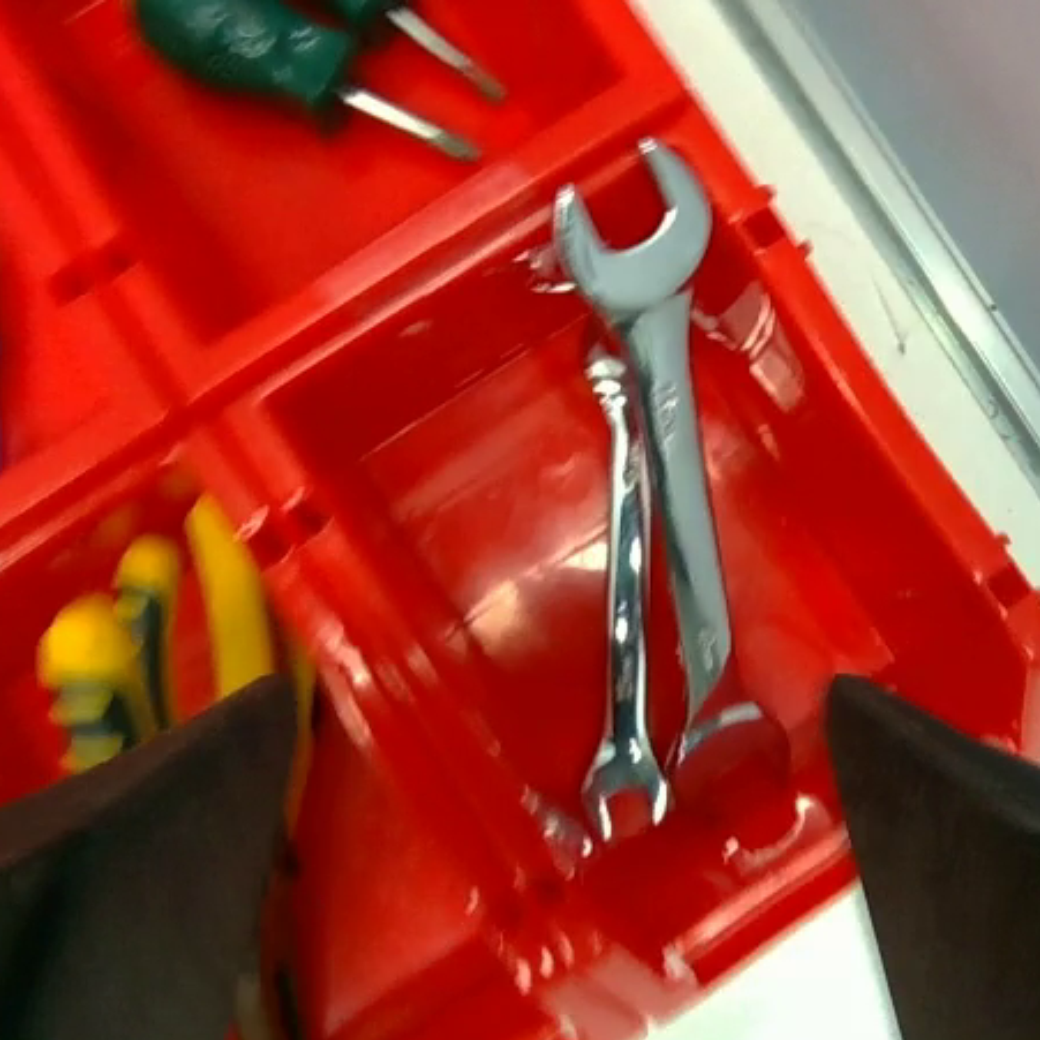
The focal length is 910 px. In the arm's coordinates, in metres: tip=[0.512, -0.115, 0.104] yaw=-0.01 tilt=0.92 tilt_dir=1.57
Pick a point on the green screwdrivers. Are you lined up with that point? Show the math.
Green screwdrivers: pixel (280, 47)
Going straight down, the gripper lands at: (565, 673)
Gap right in the image ≈ -0.072 m
Gap up in the image ≈ 0.162 m
Image right, in the arm's axes = (cos(yaw), sin(yaw)) = (cos(-0.01), sin(-0.01)) = (1.000, -0.010)
Image up, in the arm's axes = (-sin(yaw), cos(yaw)) = (0.010, 1.000)
Move = gap right × image right + gap up × image up = -0.072 × (1.000, -0.010) + 0.162 × (0.010, 1.000) = (-0.070, 0.163) m
New position = tip + move = (0.512, -0.115) + (-0.070, 0.163) = (0.442, 0.048) m
Distance to move = √((-0.070)² + 0.163²) = 0.177 m
Lined up (within 0.02 m)? 0.177 ≥ 0.02, so no
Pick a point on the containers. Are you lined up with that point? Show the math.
Containers: pixel (971, 623)
Going straight down, the gripper lands at: (565, 673)
Gap right in the image ≈ 0.089 m
Gap up in the image ≈ 0.013 m
Image right, in the arm's axes = (cos(yaw), sin(yaw)) = (cos(-0.01), sin(-0.01)) = (1.000, -0.010)
Image up, in the arm's axes = (-sin(yaw), cos(yaw)) = (0.010, 1.000)
Move = gap right × image right + gap up × image up = 0.089 × (1.000, -0.010) + 0.013 × (0.010, 1.000) = (0.089, 0.012) m
New position = tip + move = (0.512, -0.115) + (0.089, 0.012) = (0.601, -0.103) m
Distance to move = √(0.089² + 0.012²) = 0.090 m
Lined up (within 0.02 m)? 0.090 ≥ 0.02, so no
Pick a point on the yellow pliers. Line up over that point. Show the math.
Yellow pliers: pixel (164, 623)
Going straight down, the gripper lands at: (565, 673)
Gap right in the image ≈ -0.089 m
Gap up in the image ≈ 0.014 m
Image right, in the arm's axes = (cos(yaw), sin(yaw)) = (cos(-0.01), sin(-0.01)) = (1.000, -0.010)
Image up, in the arm's axes = (-sin(yaw), cos(yaw)) = (0.010, 1.000)
Move = gap right × image right + gap up × image up = -0.089 × (1.000, -0.010) + 0.014 × (0.010, 1.000) = (-0.089, 0.015) m
New position = tip + move = (0.512, -0.115) + (-0.089, 0.015) = (0.423, -0.100) m
Distance to move = √((-0.089)² + 0.015²) = 0.090 m
Lined up before moving (within 0.02 m)? 0.090 ≥ 0.02, so no
